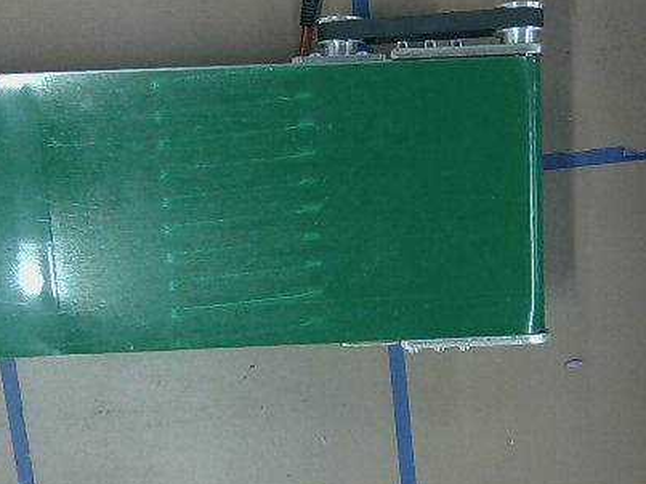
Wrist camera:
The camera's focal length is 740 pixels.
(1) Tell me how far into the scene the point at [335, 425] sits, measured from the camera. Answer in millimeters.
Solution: The depth is 481 mm.
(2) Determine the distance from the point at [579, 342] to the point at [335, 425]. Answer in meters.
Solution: 0.167 m
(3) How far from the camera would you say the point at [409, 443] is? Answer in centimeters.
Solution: 48.0 cm.
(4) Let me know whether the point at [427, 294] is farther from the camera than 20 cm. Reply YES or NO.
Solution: YES
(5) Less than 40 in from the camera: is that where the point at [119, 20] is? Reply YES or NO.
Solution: YES
